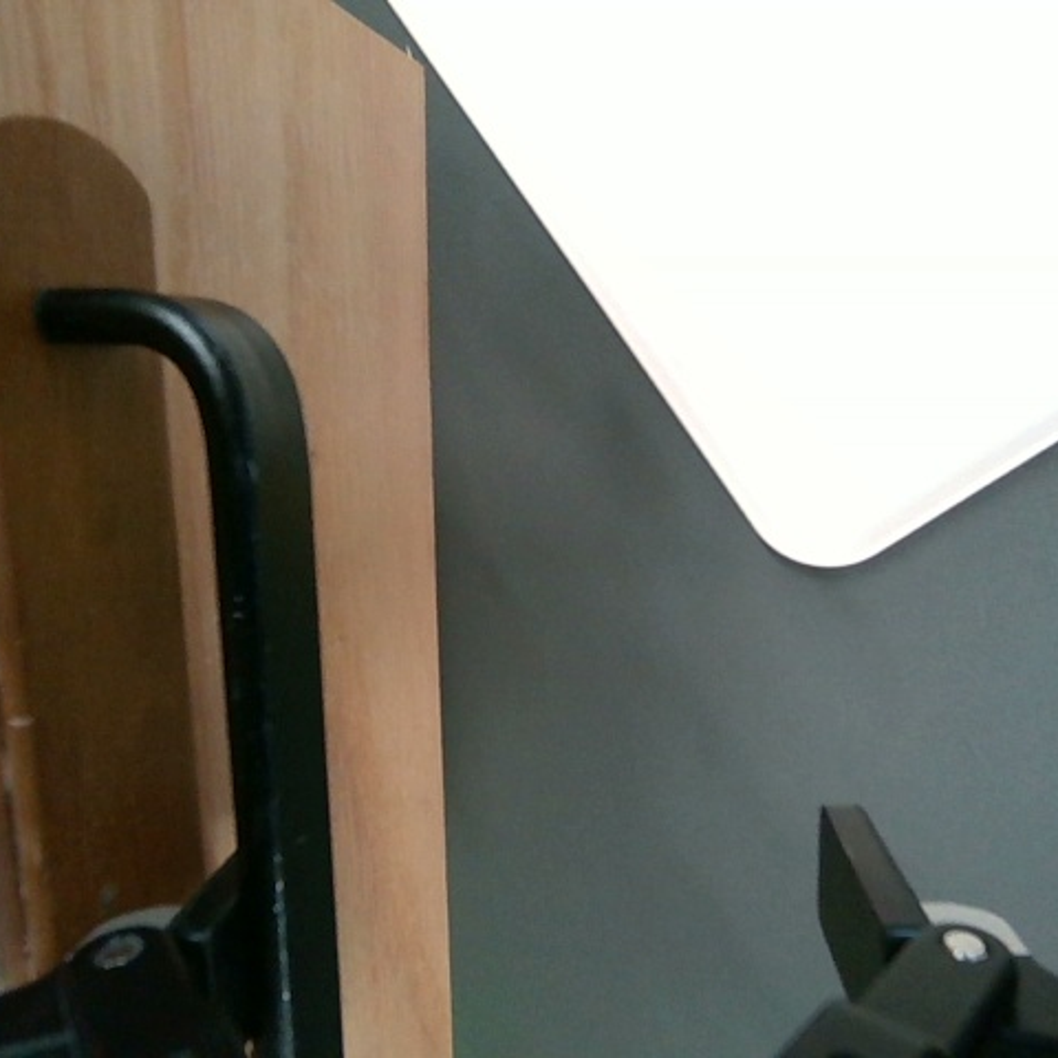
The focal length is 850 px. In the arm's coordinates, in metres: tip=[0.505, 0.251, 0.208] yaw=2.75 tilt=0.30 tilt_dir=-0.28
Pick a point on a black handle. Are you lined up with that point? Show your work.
Black handle: at (234, 369)
Spot straight below the gripper: (750, 568)
Gap right in the picture ≈ -0.024 m
Gap up in the picture ≈ 0.081 m
Picture right, in the arm's axes = (cos(yaw), sin(yaw)) = (cos(2.75), sin(2.75)) = (-0.924, 0.382)
Picture up, in the arm's axes = (-sin(yaw), cos(yaw)) = (-0.382, -0.924)
Move = gap right × picture right + gap up × picture up = -0.024 × (-0.924, 0.382) + 0.081 × (-0.382, -0.924) = (-0.009, -0.084) m
Goal = tip + move = (0.505, 0.251) + (-0.009, -0.084) = (0.496, 0.167) m
Length of the move = √((-0.009)² + (-0.084)²) = 0.084 m
Lined up (within 0.02 m)? 0.084 ≥ 0.02, so no
